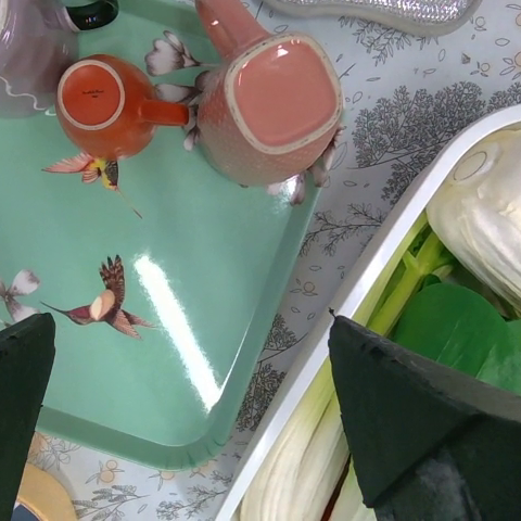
which object is closer to the fingertips, the green tray @ (91, 358) or the orange mug @ (107, 100)? select one please.
[a] the orange mug
[b] the green tray
[a] the orange mug
In image coordinates, is the end effector's position right of the pink square mug @ (272, 103)?
[a] No
[b] Yes
[a] No
Vertically in the frame, which direction is the pink square mug @ (272, 103) from the green tray @ (91, 358): down or up?
[a] down
[b] up
[b] up
does moving the green tray @ (91, 358) to the pink square mug @ (272, 103) mean bringing it closer to the camera or farther from the camera?
[a] farther
[b] closer
[b] closer
